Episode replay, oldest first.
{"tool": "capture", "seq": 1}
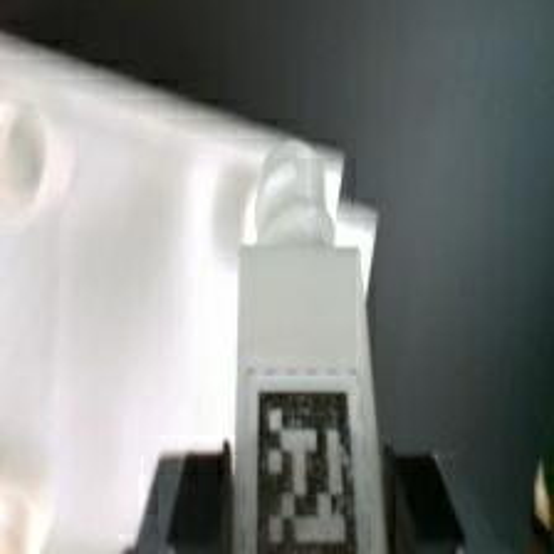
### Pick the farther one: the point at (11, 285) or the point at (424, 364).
the point at (424, 364)

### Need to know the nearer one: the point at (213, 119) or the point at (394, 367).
the point at (213, 119)

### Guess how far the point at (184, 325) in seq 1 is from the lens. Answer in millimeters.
~211 millimetres

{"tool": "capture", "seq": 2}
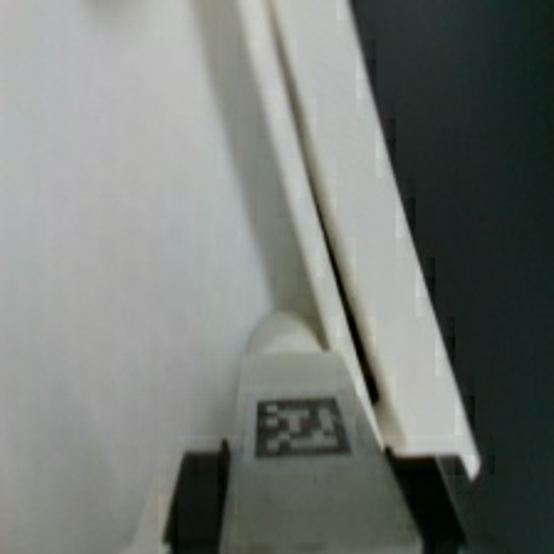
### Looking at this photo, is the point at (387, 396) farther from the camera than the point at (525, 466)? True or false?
false

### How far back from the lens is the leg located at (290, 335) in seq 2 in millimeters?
~141 millimetres

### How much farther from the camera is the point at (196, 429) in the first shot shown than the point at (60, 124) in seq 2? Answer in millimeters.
81 millimetres

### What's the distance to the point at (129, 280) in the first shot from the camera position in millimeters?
~204 millimetres

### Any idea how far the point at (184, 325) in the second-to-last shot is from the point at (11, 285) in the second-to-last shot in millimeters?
~85 millimetres

